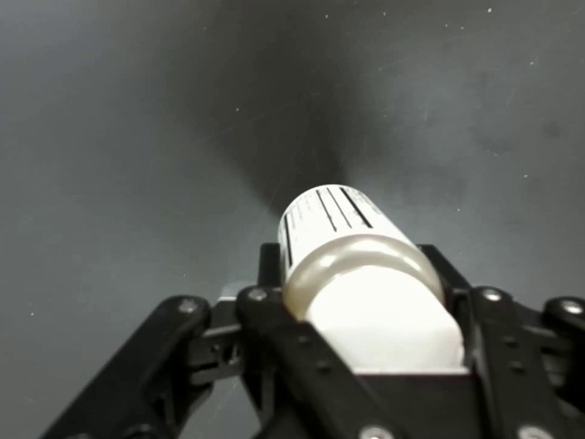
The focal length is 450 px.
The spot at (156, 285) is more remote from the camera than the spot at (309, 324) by 16.8 centimeters.
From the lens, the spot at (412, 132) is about 24.9 centimeters away.
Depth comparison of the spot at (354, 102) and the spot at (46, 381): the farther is the spot at (46, 381).
